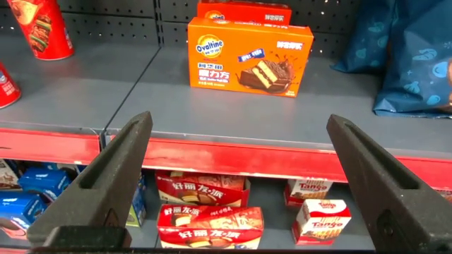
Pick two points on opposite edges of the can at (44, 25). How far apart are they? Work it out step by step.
Physical size ≈ 6.1 cm
Edges: (24, 33), (62, 19)
Size in the image = sqrt((62 - 24)^2 + (33 - 19)^2) = 40 px
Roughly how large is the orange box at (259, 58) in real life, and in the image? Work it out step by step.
Physical size ≈ 15.6 cm
Edges: (189, 52), (306, 62)
Size in the image = sqrt((306 - 189)^2 + (62 - 52)^2) = 117 px
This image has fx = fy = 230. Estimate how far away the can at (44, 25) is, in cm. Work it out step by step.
Depth = focal length * physical size / size in the image = 230 * 6.1 / 40 = 35.1 cm
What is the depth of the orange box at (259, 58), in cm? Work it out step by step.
Depth = focal length * physical size / size in the image = 230 * 15.6 / 117 = 30.7 cm
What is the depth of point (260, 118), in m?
0.298
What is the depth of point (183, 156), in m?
0.276
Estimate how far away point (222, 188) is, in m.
0.559
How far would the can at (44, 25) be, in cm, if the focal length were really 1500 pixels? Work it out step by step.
Depth = focal length * physical size / size in the image = 1500 * 6.1 / 40 = 228.8 cm
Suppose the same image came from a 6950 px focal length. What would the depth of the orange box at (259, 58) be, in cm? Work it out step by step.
Depth = focal length * physical size / size in the image = 6950 * 15.6 / 117 = 926.7 cm
